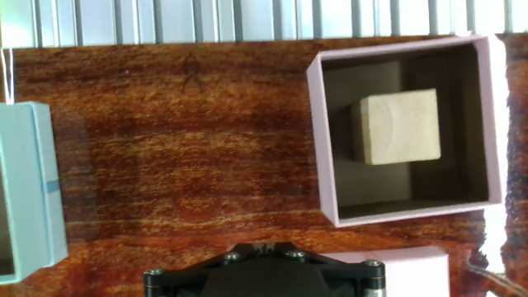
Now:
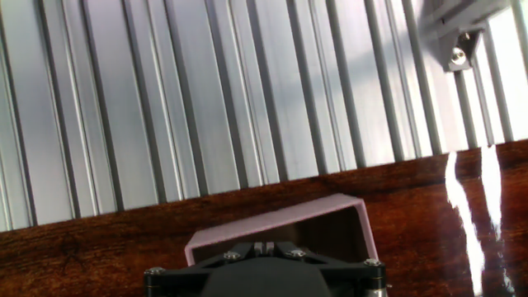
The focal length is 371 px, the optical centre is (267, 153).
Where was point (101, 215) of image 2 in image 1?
[221, 43]
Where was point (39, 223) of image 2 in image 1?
[164, 41]
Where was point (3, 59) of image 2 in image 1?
out of view
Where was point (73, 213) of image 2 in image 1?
[195, 36]
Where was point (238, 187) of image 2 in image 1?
[349, 35]
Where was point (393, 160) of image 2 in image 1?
[502, 30]
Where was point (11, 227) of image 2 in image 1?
[139, 41]
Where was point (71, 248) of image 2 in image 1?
[192, 69]
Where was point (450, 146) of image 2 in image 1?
out of view
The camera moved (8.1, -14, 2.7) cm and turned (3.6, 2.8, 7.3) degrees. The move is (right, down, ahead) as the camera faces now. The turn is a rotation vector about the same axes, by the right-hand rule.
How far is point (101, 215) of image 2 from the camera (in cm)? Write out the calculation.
In image 1: (221, 43)
Lens distortion: small
With the camera's turn undone = (221, 43) rotated by (-3.6, -2.8, -7.3) degrees = (191, 75)
Parallax in y = 75 - 215 = -140 px
Pixels from centre = 75 - 153 = -78 px
Depth = (focal length × move down - pixels from centre × move ahead) / parallax = (371 × (-14) - (-78) × 2.7) / (-140) = (-5194 - (-210.6)) / (-140) = -4983.4 / (-140) = 35.6 cm
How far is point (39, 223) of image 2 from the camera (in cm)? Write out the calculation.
In image 1: (164, 41)
Lens distortion: small
With the camera's turn undone = (164, 41) rotated by (-3.6, -2.8, -7.3) degrees = (134, 79)
Parallax in y = 79 - 223 = -144 px
Pixels from centre = 79 - 153 = -74 px
Depth = (focal length × move down - pixels from centre × move ahead) / parallax = (371 × (-14) - (-74) × 2.7) / (-144) = (-5194 - (-199.8)) / (-144) = -4994.2 / (-144) = 34.7 cm
